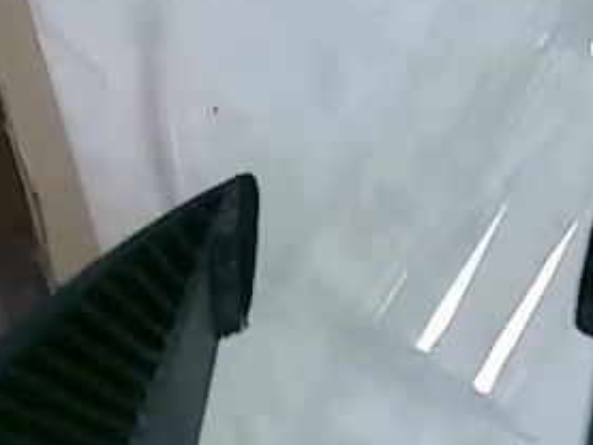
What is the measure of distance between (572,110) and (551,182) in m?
0.018

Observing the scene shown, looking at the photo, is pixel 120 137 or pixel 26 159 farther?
pixel 120 137

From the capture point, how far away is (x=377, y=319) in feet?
0.726

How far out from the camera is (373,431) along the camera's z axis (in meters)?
0.217

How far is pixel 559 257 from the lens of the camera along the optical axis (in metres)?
0.219

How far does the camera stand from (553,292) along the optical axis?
8.59 inches

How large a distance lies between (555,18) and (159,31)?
9.7 cm

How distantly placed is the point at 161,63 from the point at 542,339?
0.111 metres

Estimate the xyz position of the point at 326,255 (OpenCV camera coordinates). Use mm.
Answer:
(7, 8, 225)

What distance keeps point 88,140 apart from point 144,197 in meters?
0.020

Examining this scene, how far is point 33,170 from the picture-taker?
0.604 ft

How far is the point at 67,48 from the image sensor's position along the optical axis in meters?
0.239

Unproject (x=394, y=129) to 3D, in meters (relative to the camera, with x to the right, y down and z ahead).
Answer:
(0.023, -0.022, 0.228)

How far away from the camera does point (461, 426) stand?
216mm

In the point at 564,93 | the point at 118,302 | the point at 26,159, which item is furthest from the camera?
the point at 564,93

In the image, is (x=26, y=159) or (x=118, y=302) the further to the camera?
(x=26, y=159)

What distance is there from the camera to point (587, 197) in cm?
22.0

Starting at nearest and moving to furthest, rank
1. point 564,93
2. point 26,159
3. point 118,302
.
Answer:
point 118,302
point 26,159
point 564,93

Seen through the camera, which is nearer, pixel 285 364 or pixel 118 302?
pixel 118 302

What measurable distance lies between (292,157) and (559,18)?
7.3 cm

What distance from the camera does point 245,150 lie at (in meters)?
0.231

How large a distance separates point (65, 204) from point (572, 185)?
0.373 ft

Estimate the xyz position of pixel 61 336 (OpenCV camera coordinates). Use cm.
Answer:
(-2.4, 1.2, 10.4)
